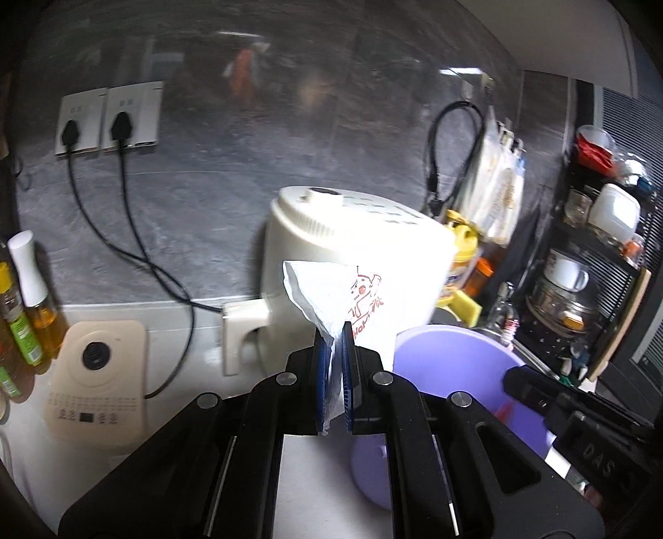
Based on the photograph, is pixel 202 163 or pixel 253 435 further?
pixel 202 163

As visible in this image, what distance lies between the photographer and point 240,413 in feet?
0.223

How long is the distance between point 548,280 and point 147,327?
3.012ft

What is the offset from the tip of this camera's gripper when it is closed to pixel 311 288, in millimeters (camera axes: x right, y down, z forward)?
(-9, -25, -11)

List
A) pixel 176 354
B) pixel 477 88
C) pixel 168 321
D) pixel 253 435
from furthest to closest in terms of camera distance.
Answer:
pixel 477 88
pixel 168 321
pixel 176 354
pixel 253 435

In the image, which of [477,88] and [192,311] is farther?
[477,88]

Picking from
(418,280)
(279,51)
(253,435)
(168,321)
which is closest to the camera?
(253,435)

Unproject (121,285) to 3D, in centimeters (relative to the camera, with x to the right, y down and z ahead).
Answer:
(-34.0, 3.0, 31.1)

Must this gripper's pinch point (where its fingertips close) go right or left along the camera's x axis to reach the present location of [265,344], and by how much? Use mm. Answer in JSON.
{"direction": "left", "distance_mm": 88}

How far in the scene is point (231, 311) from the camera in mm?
272

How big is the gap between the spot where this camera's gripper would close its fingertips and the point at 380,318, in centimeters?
3.5

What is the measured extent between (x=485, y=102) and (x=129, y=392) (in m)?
0.889

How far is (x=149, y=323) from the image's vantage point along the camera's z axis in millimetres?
348

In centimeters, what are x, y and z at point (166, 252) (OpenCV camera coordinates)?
(-25.1, -2.1, 33.1)

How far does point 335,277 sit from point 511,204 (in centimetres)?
64.6

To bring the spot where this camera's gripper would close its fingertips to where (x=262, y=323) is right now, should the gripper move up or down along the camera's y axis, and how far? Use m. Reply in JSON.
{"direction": "down", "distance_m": 0.032}

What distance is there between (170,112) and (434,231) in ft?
1.190

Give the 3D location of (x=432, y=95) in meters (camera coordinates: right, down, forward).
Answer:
(0.203, -0.340, 0.392)

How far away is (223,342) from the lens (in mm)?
287

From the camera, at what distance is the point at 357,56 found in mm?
304

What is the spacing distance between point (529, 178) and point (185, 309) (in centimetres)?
90.3

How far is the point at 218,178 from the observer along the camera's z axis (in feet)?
1.051

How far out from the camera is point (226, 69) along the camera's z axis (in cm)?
24.4

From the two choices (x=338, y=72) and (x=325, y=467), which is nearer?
(x=325, y=467)

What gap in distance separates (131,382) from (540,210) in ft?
3.128

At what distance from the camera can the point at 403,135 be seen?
0.414 m

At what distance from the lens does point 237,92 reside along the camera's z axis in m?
0.270
